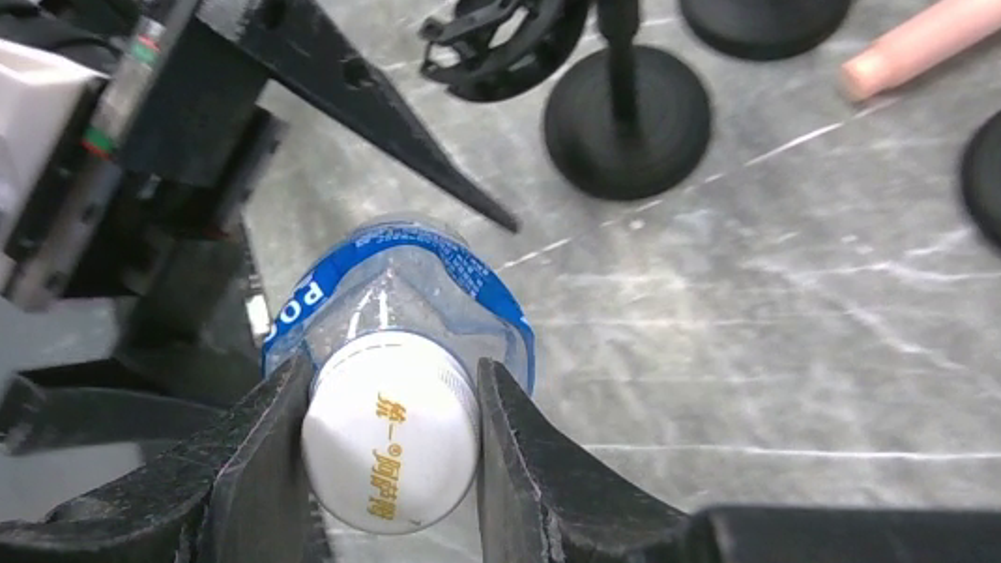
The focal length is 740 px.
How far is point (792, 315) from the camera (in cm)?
42.7
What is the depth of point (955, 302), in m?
0.405
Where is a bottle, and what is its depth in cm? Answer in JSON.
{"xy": [397, 315], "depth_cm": 14.7}
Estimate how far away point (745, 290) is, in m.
0.439
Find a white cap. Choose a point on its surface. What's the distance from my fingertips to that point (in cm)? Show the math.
Where the fingertips would meet: at (395, 375), depth ~ 14.9 cm
White cap: at (393, 410), depth ~ 11.7 cm
Ahead = object depth - fingertip depth = 11.7 - 14.9 = -3.2 cm
Right of the fingertips ~ 0.1 cm
Down from the fingertips ~ 0.2 cm
Straight-line distance = sqrt(ahead**2 + right**2 + down**2) = sqrt((-3.2)**2 + 0.1**2 + 0.2**2) = 3.2 cm
